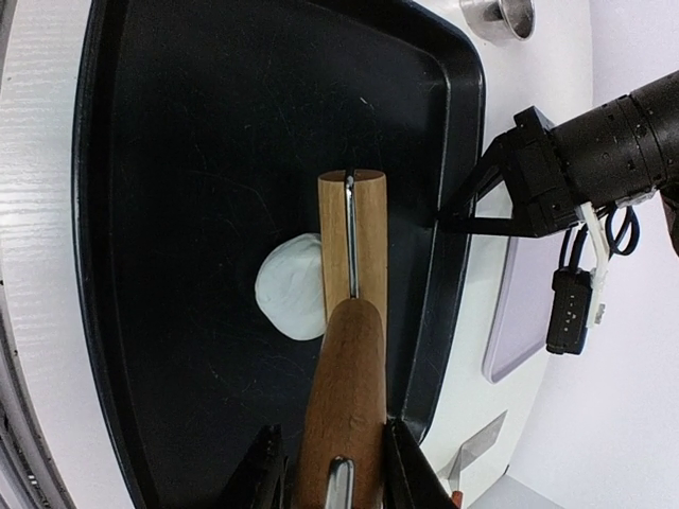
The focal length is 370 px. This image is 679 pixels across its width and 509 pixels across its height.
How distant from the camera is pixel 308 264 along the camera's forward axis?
6.89 inches

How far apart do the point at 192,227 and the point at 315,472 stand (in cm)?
12.1

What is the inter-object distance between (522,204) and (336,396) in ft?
0.534

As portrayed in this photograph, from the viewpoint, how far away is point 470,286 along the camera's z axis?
12.49 inches

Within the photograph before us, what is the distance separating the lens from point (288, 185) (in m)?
0.183

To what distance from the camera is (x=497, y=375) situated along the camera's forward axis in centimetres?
39.7

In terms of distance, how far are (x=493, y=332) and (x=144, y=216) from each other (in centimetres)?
35.8

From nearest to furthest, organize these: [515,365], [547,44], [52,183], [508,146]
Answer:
[52,183]
[508,146]
[547,44]
[515,365]

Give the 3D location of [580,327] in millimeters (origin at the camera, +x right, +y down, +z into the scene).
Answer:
(148, 43, 180)

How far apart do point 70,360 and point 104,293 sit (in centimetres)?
3.9

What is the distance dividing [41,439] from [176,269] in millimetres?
119

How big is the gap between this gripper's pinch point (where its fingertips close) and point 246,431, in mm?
132

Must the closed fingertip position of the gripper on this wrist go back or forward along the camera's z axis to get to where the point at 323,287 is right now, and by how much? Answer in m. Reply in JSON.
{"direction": "forward", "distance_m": 0.069}

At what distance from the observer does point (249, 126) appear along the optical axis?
6.42 inches

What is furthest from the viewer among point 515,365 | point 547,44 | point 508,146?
point 515,365

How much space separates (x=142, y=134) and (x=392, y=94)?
0.488 feet

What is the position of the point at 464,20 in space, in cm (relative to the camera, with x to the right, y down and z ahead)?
(10.6, -18.8, 23.8)

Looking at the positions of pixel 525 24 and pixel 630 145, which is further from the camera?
pixel 525 24

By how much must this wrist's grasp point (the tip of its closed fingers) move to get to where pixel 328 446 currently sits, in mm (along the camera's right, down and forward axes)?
(0, -7, -15)

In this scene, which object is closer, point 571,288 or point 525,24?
point 571,288

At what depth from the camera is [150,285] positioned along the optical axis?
0.151m

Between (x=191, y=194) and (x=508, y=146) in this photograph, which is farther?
(x=508, y=146)

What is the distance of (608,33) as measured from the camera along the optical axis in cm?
43.2

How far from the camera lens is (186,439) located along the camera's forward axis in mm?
177

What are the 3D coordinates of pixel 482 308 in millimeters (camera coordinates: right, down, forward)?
(151, 53, 344)

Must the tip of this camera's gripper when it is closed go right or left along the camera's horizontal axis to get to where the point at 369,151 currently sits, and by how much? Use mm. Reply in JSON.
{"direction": "right", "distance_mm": 23}

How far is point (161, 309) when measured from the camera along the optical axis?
0.156 m
